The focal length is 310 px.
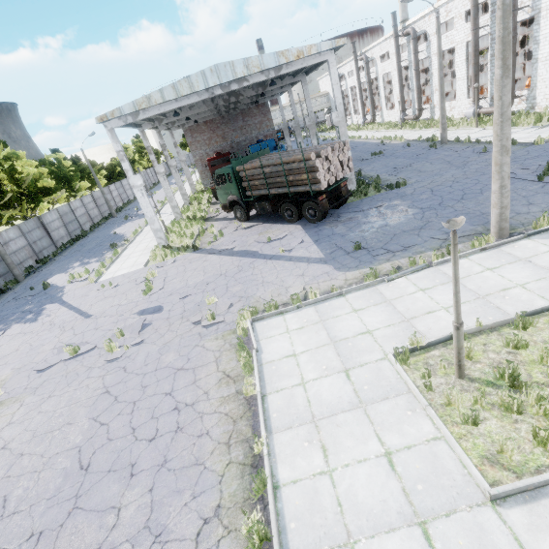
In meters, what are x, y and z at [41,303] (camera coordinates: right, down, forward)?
(-13.30, 1.61, 17.27)

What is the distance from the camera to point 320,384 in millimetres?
7066

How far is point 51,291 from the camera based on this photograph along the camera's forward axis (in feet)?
61.2

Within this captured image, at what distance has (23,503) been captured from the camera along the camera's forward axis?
6387 mm

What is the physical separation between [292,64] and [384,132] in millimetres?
28055

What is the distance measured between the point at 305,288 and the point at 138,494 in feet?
23.5

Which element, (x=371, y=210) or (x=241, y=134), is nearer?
(x=371, y=210)

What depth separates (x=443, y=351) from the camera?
6.97 m

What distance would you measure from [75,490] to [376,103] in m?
61.0

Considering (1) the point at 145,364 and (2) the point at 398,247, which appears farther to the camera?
(2) the point at 398,247

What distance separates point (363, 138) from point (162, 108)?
30.8 m

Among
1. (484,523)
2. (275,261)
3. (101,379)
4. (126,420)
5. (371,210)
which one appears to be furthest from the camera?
(371,210)

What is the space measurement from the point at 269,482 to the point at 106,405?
17.6 ft

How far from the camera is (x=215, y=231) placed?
2038 cm

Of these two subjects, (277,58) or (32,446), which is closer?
(32,446)

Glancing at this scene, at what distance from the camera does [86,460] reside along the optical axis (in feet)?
22.7

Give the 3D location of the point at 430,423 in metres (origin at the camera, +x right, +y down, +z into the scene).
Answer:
(2.74, 2.61, 5.69)

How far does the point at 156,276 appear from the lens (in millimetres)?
16033

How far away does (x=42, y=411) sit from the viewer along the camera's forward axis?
8.84 meters

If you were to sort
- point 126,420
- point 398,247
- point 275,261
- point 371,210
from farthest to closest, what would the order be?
point 371,210 → point 275,261 → point 398,247 → point 126,420

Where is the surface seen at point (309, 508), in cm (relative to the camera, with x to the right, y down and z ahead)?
(53, 363, 502)

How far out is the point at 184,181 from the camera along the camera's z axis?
54.4 m

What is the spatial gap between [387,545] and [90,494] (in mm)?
5502
